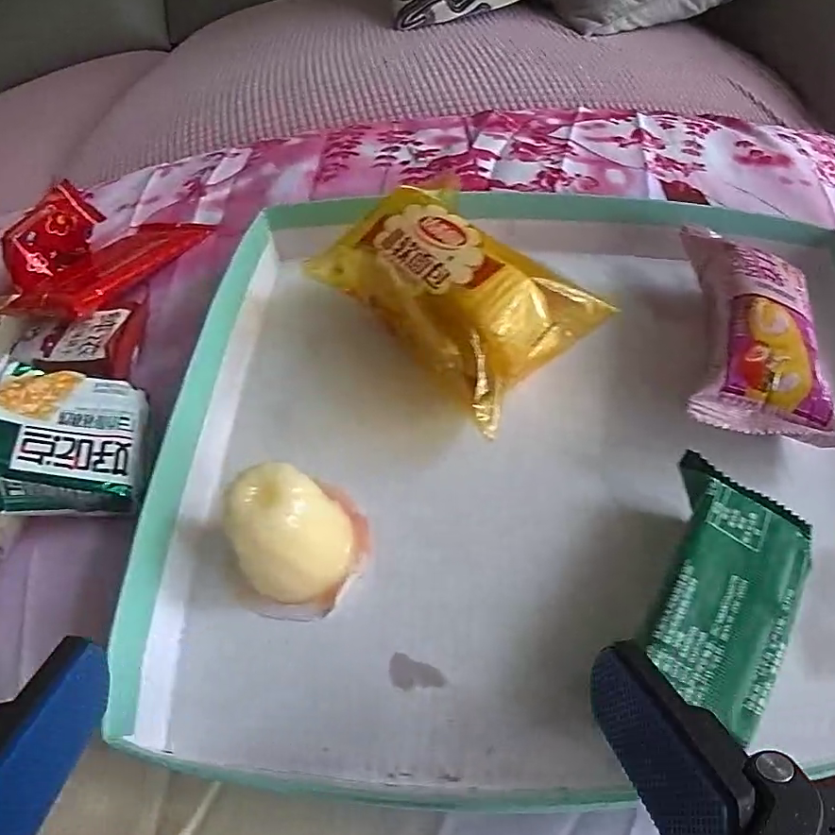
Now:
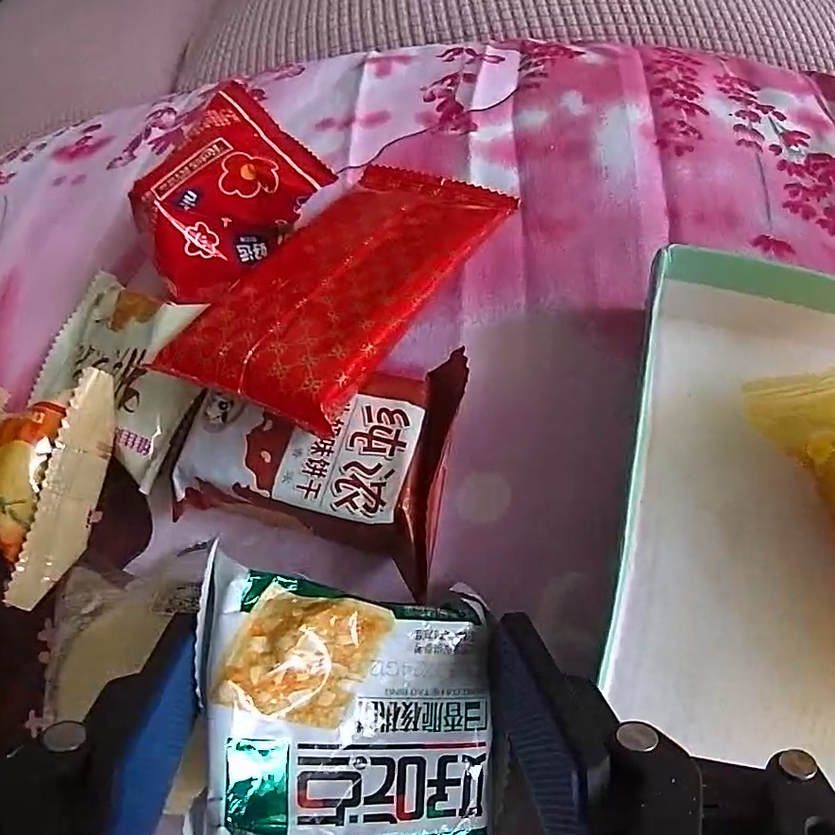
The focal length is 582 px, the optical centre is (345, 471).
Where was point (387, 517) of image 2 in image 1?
[101, 354]
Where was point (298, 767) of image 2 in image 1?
[23, 435]
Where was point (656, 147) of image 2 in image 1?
[312, 180]
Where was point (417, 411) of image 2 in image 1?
[125, 312]
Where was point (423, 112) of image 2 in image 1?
[180, 192]
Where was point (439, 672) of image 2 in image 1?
[106, 402]
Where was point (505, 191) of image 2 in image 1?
[212, 223]
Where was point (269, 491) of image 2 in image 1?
[49, 357]
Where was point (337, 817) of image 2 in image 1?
[38, 460]
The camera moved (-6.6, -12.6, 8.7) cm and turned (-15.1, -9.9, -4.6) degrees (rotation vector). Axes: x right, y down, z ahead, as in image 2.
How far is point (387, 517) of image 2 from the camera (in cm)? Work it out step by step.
In image 1: (101, 354)
Lens distortion: too large to triangulate
Estimated depth ≈ 13.0 cm
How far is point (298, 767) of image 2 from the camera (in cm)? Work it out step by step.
In image 1: (23, 435)
Lens distortion: too large to triangulate
Estimated depth ≈ 10.0 cm
